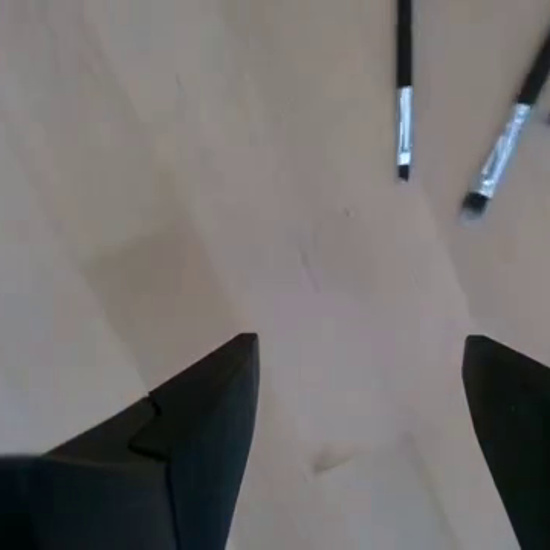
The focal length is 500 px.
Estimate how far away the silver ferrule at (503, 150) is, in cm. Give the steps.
Physical span ≈ 4.1 cm
Opposite edges: (480, 195), (527, 105)
Apparent span = √((527 - 480)² + (195 - 105)²) = 102 px
Depth = focal length × physical span / apparent span = 500 × 4.1 / 102 = 20.1 cm
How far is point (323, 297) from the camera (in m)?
0.213
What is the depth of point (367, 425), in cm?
22.6
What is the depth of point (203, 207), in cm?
19.9
